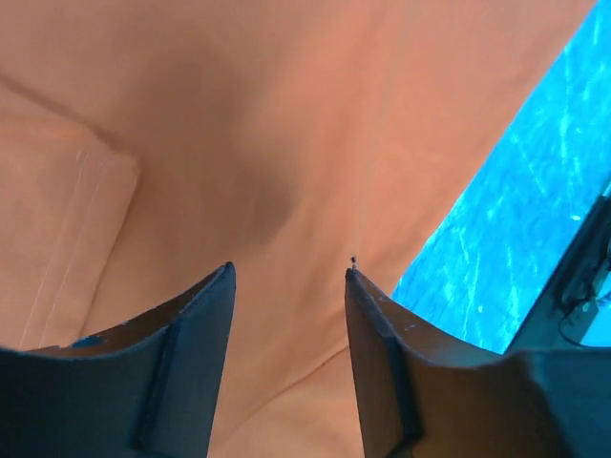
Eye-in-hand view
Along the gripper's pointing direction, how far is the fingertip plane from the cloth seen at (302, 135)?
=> Approximately 7.0 centimetres.
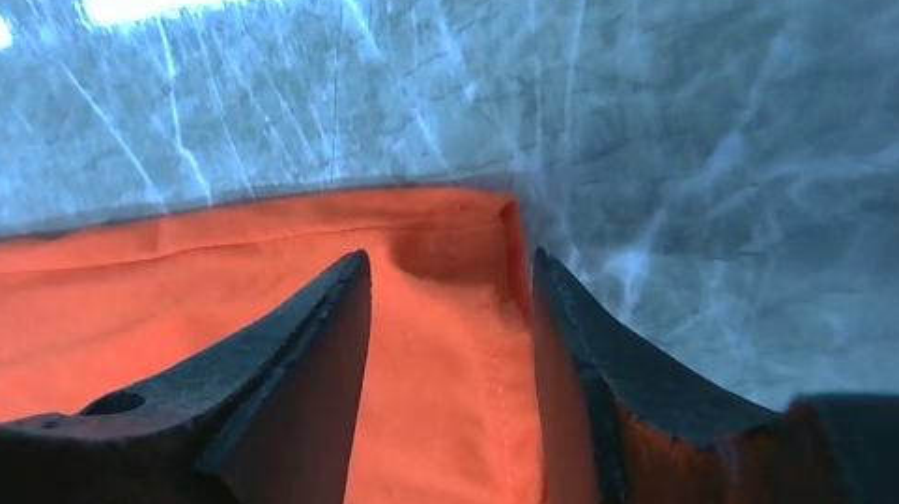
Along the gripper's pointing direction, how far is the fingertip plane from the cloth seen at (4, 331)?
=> Approximately 2.1 centimetres.
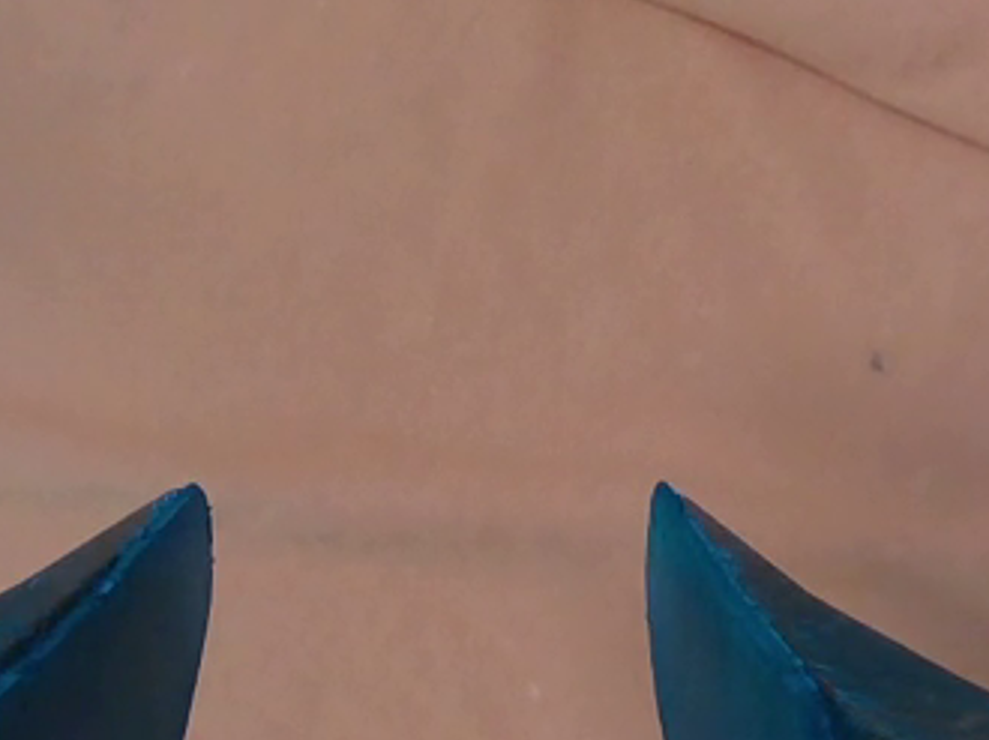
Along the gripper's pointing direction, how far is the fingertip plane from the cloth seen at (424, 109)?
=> Approximately 12.5 centimetres.
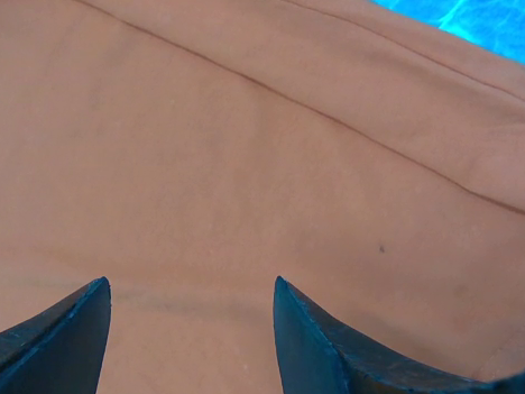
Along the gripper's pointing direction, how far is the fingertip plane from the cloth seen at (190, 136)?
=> Approximately 12.4 centimetres.
